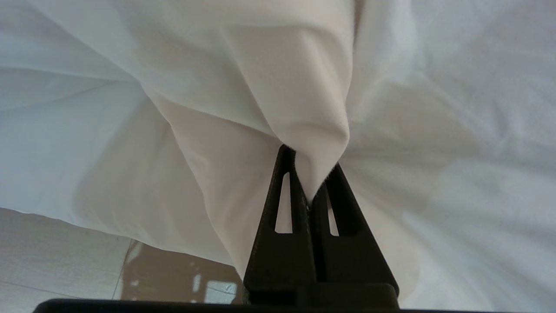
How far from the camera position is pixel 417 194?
0.451 feet

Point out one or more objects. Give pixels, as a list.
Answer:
- duvet (278, 78)

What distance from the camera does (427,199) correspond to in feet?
0.450

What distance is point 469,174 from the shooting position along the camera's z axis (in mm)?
133

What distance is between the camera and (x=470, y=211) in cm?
13.5

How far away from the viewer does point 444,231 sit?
0.463ft
